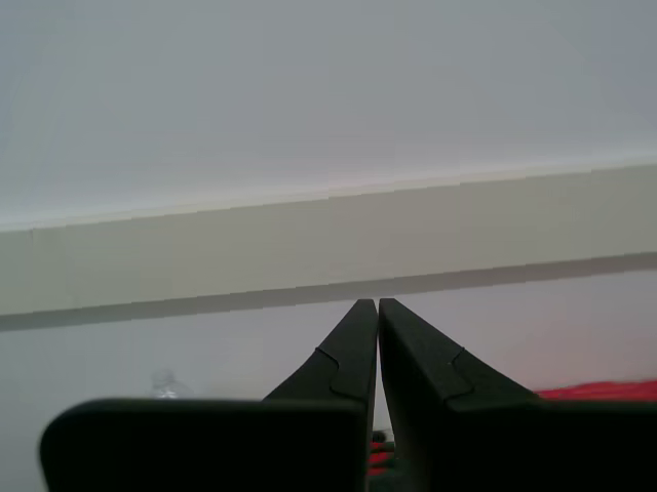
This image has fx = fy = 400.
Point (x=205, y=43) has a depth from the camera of 34cm.
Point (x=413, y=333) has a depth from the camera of 8cm.
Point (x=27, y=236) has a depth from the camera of 39cm.
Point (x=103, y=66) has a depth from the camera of 35cm.
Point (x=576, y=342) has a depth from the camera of 42cm.
